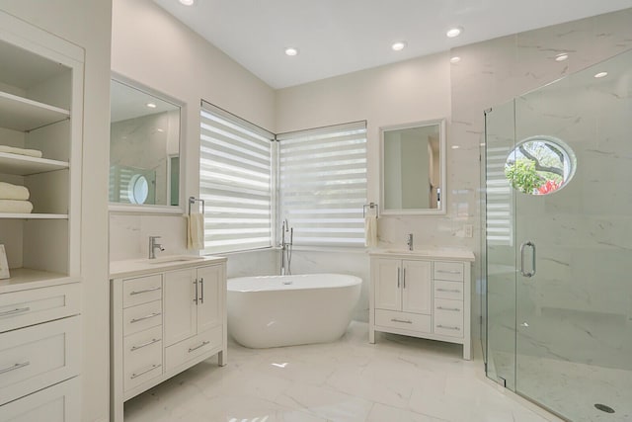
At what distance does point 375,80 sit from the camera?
362 centimetres

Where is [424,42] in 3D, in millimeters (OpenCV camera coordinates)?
(1083, -1691, 3119)

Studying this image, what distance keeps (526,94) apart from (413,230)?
1595mm

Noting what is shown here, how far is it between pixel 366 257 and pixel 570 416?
2124mm

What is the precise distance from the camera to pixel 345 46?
3.21 meters

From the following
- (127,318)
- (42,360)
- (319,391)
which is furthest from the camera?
(319,391)

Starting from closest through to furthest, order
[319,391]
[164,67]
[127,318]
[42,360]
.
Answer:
[42,360], [127,318], [319,391], [164,67]

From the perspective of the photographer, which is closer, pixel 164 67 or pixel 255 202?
pixel 164 67

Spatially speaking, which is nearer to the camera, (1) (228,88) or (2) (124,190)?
(2) (124,190)

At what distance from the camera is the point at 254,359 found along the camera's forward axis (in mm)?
2662

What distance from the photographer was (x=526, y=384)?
2.13 m

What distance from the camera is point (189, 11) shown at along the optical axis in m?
2.64

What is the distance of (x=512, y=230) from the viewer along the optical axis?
2533mm

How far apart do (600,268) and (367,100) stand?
266 cm

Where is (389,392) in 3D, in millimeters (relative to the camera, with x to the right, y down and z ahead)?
(505, 1248, 2139)

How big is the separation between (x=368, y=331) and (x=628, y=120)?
2739 mm

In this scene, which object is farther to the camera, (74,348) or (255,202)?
(255,202)

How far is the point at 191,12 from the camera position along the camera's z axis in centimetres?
265

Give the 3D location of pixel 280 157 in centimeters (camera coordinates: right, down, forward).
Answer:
(-47, -72, 420)

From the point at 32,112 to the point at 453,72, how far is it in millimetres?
3449

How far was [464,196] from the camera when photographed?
3.19m

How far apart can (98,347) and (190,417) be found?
0.68 metres

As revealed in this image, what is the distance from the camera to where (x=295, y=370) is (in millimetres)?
2457
